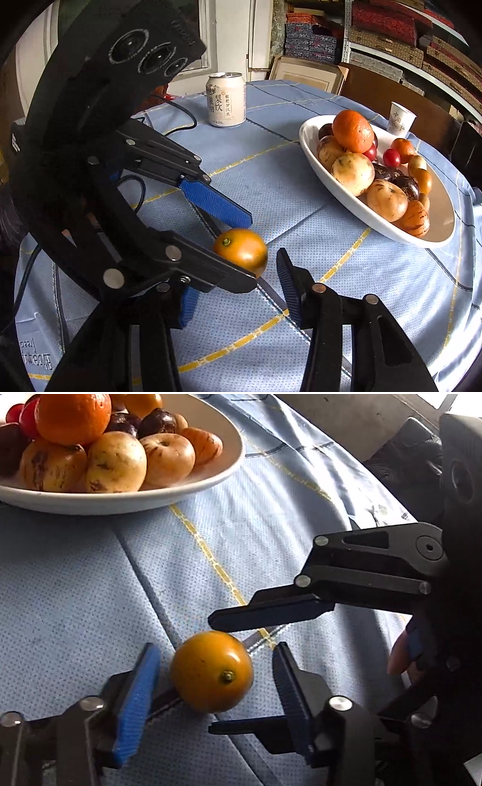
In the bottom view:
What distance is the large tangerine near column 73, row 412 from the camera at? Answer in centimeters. ~10.4 centimeters
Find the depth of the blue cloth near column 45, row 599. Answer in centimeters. ~12.2 centimeters
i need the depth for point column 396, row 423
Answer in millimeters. ~1071 millimeters
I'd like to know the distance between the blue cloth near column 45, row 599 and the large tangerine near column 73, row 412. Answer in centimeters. ~10.0 centimeters
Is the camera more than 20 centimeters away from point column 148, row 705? Nope
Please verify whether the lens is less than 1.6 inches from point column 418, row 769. Nope
